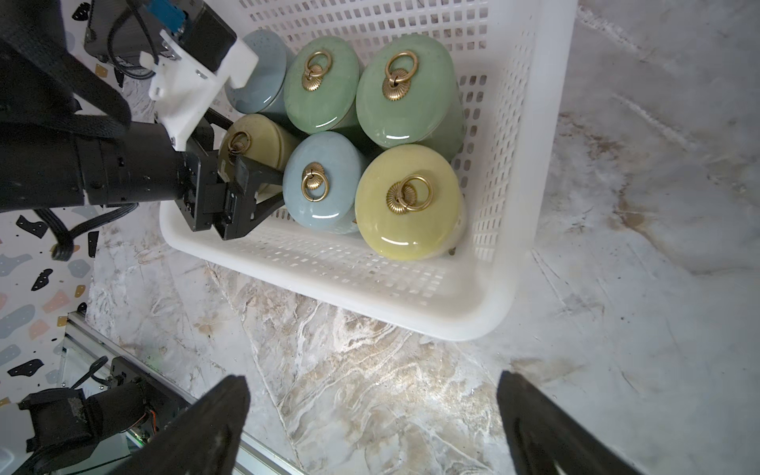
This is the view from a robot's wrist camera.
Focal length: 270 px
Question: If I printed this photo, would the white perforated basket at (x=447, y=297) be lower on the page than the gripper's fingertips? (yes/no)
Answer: No

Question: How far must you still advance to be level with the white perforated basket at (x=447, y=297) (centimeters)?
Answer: 9 cm

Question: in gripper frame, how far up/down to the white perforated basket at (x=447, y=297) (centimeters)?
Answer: 3 cm down

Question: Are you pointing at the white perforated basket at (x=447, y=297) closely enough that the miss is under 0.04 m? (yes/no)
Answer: No

